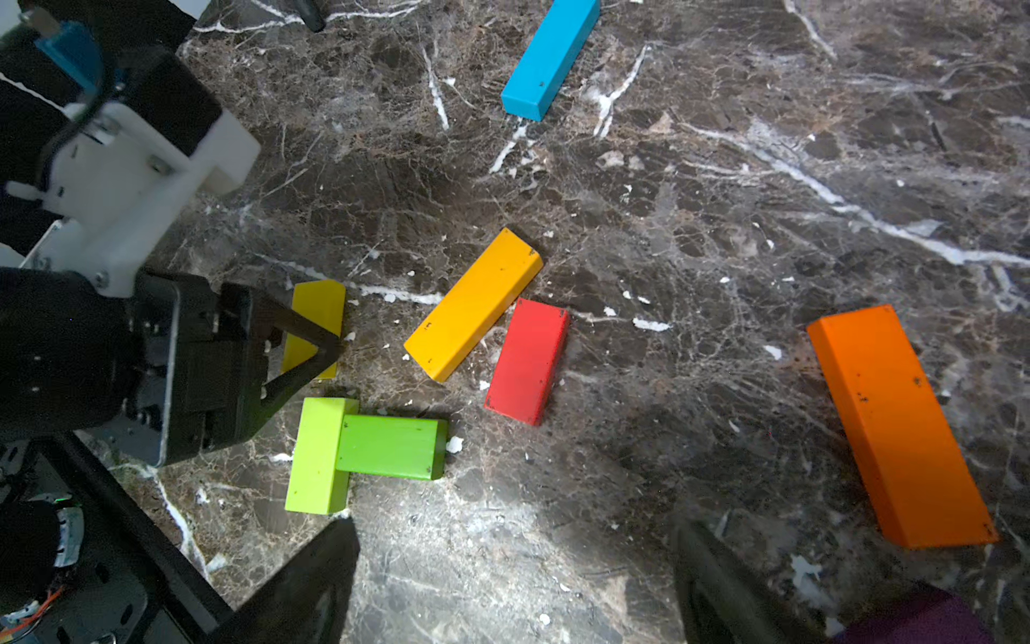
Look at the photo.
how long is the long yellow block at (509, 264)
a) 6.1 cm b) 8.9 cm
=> b
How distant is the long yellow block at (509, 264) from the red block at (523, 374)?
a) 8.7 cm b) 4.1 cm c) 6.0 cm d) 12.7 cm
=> c
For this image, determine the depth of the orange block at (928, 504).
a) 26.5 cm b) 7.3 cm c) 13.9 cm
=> c
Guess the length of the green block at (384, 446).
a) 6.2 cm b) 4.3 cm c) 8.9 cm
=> a
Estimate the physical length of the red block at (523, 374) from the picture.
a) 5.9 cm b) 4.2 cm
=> a
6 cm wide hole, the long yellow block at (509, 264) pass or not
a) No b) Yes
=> b
